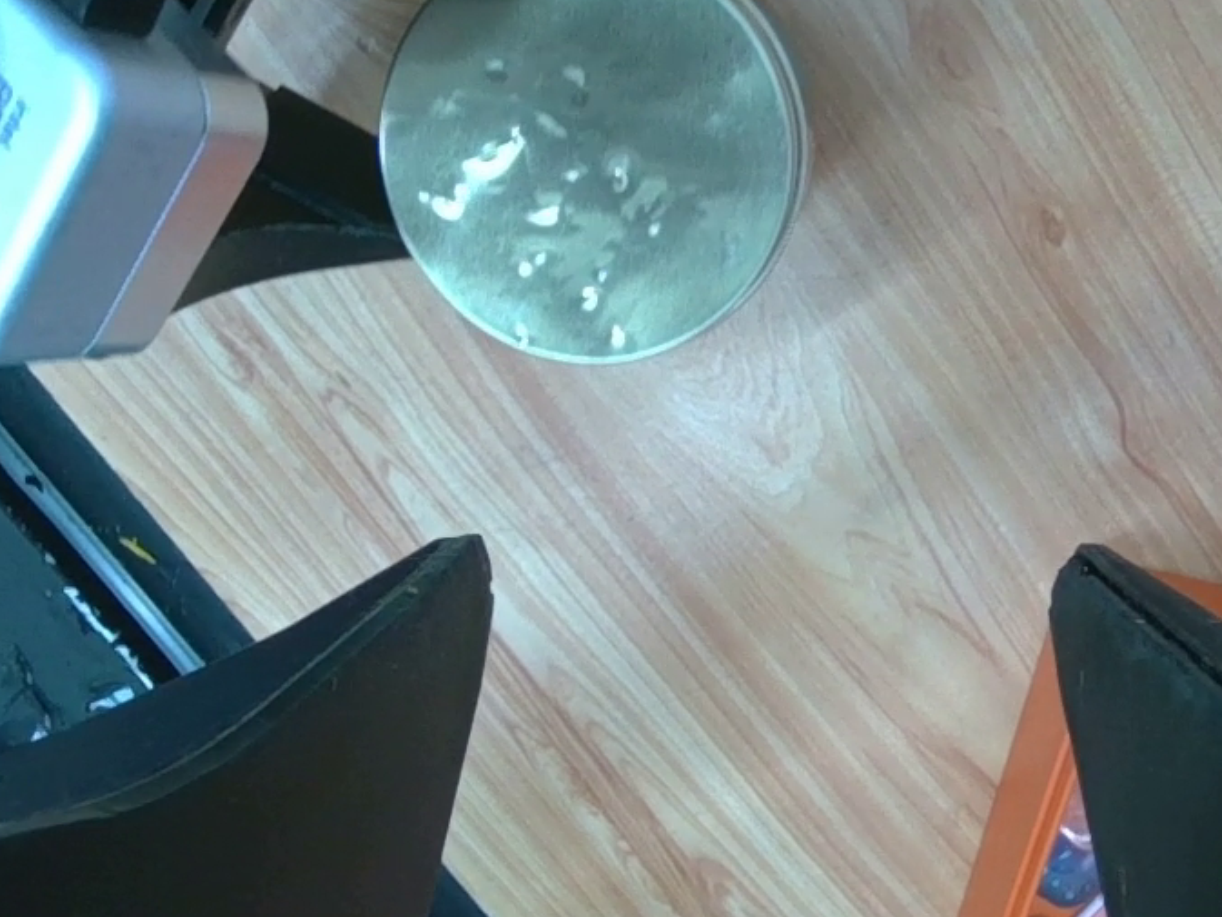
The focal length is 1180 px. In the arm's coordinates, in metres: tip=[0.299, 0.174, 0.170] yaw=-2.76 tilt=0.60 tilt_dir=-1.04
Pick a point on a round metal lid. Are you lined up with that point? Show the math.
Round metal lid: pixel (592, 113)
Going straight down, the gripper lands at: (837, 322)
Gap right in the picture ≈ -0.043 m
Gap up in the picture ≈ 0.054 m
Picture right, in the arm's axes = (cos(yaw), sin(yaw)) = (cos(-2.76), sin(-2.76)) = (-0.928, -0.372)
Picture up, in the arm's axes = (-sin(yaw), cos(yaw)) = (0.372, -0.928)
Move = gap right × picture right + gap up × picture up = -0.043 × (-0.928, -0.372) + 0.054 × (0.372, -0.928) = (0.060, -0.034) m
New position = tip + move = (0.299, 0.174) + (0.060, -0.034) = (0.359, 0.140) m
Length of the move = √(0.060² + (-0.034)²) = 0.069 m
Lined up (within 0.02 m)? 0.069 ≥ 0.02, so no
